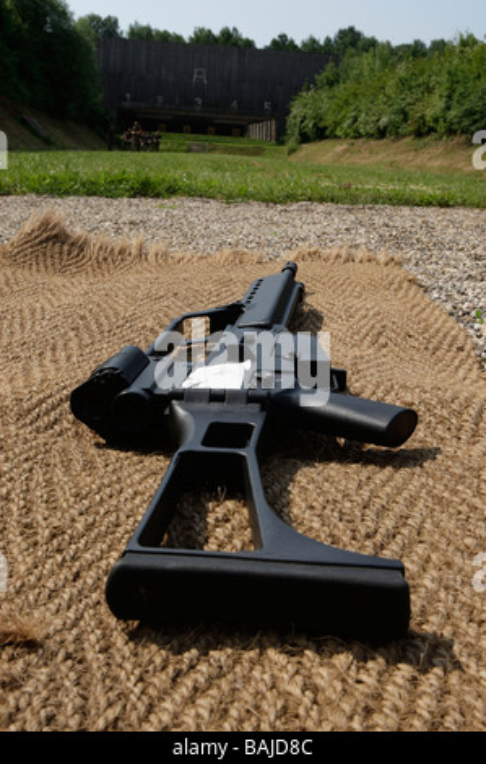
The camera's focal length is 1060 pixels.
### The white label on rifle at pixel [220, 376] closer than 600 millimetres to the lens? Yes or no?
No.

### is the black assault rifle at pixel [226, 451] closer than 1000 millimetres to the camera
Yes or no?
Yes.

### How far does the camera sit from the point at [122, 373]? (in millimeters) A rough figure will do. Leave out the unit.
896

### camera distance: the point at [228, 628] less than the point at [249, 400]? Yes or no?
Yes.

